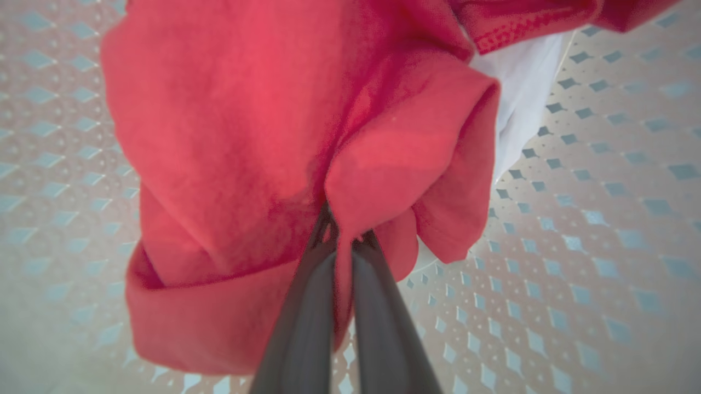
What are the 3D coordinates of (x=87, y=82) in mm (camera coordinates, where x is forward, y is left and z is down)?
(108, 112, -46)

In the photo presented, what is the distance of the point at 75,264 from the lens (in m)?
0.10

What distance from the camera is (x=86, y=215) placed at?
0.376 ft

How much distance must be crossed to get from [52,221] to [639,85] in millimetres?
232

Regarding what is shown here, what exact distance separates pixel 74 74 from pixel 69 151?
32mm

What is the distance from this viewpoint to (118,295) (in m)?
0.11

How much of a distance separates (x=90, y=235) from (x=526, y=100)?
0.21 m

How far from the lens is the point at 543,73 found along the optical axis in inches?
4.88

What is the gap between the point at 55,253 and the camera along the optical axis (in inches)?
3.95

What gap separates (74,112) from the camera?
0.349ft

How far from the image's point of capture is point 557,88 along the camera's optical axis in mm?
123

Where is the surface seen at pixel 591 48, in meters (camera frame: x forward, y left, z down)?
(0.110, -0.104, -0.061)

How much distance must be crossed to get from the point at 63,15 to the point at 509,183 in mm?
206

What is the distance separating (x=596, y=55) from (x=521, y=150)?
49 millimetres

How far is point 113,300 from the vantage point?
0.11 m

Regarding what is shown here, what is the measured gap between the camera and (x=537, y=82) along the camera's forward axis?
4.94 inches

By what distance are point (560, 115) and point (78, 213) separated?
22.0 cm

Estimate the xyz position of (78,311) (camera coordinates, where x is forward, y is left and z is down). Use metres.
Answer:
(0.098, 0.106, 0.048)
